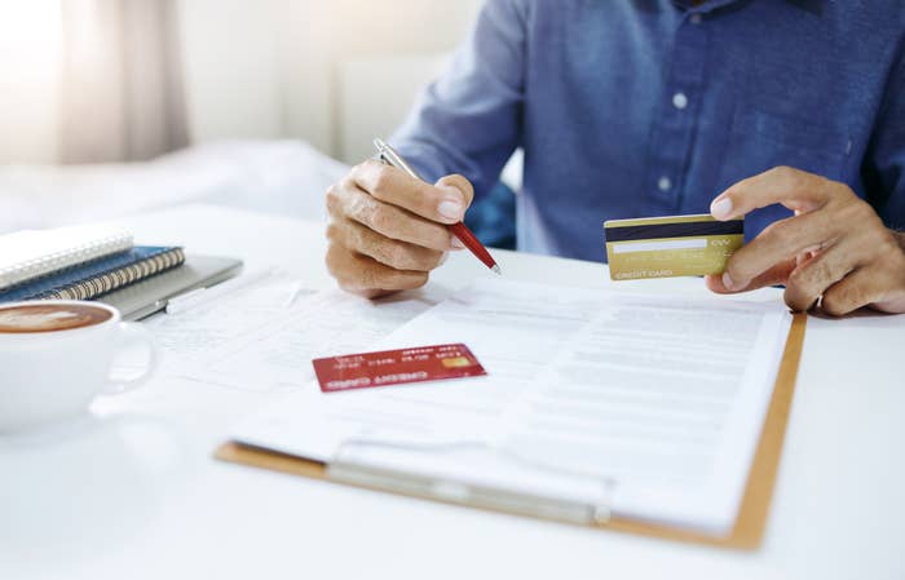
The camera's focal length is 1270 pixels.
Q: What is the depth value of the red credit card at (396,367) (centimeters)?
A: 63.6
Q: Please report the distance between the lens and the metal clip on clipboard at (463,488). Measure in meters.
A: 0.529
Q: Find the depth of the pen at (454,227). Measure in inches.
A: 31.0
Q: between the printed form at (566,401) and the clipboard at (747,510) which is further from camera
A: printed form
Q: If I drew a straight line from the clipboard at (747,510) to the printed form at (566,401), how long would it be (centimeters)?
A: 11.2
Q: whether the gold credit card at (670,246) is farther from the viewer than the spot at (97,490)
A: Yes
